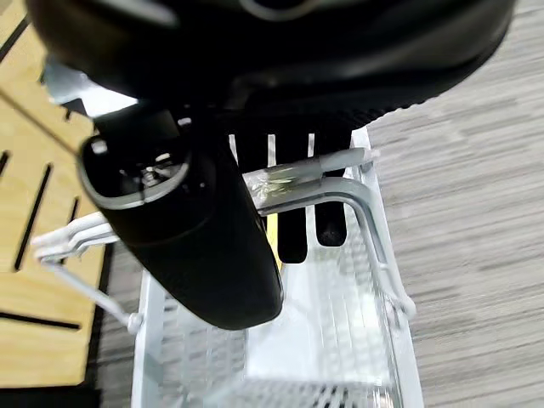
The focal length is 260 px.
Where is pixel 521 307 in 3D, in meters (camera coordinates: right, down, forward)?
(0.505, 0.192, 0.512)

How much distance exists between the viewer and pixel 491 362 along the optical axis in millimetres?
477

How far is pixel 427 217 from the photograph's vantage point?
651 mm

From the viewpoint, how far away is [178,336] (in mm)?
317

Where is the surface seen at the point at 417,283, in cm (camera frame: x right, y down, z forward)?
(32.8, 15.9, 57.4)

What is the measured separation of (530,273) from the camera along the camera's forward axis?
21.25 inches

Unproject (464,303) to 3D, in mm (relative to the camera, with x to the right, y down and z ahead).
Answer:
(404, 191, 536)

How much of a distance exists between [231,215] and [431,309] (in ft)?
2.060

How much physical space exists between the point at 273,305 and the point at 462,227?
2.314 feet

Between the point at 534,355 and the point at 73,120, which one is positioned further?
the point at 73,120

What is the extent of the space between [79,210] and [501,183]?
3.635ft

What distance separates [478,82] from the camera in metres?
0.863

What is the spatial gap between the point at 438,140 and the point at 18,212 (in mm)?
1070

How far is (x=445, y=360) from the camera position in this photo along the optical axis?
0.493 meters

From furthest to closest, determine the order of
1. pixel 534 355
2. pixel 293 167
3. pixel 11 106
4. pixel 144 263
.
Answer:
pixel 11 106
pixel 534 355
pixel 293 167
pixel 144 263

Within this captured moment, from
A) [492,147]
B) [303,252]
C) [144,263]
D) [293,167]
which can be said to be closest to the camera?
[144,263]

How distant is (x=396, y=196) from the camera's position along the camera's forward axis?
2.288 ft

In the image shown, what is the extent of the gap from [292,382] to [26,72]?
916 millimetres

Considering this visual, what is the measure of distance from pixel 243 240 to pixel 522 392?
670 millimetres

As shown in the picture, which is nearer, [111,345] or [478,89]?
[111,345]

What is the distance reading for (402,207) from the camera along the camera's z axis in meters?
0.677

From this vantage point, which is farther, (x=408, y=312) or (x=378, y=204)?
(x=408, y=312)

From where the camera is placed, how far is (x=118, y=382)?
591 mm
